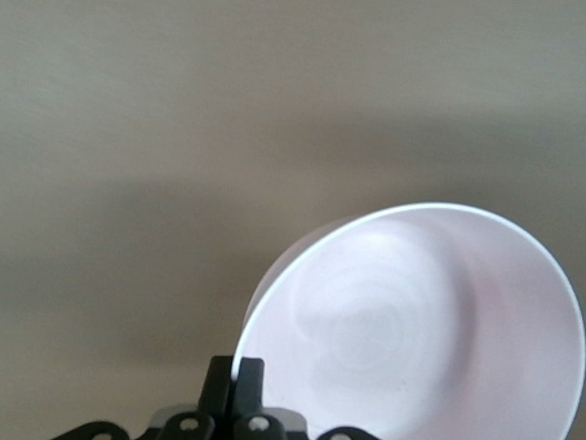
[INFO] camera range to point (x=150, y=269): 317 mm
[INFO] distance from camera to point (x=75, y=200): 302 mm
[INFO] measured depth of point (x=573, y=183): 337 mm
[INFO] point (x=294, y=180) depth: 315 mm
[INFO] depth reading for point (x=143, y=56): 288 mm
[INFO] real distance point (x=407, y=21) to point (x=150, y=269): 220 mm
[INFO] line length point (x=54, y=241) to point (x=143, y=56): 128 mm
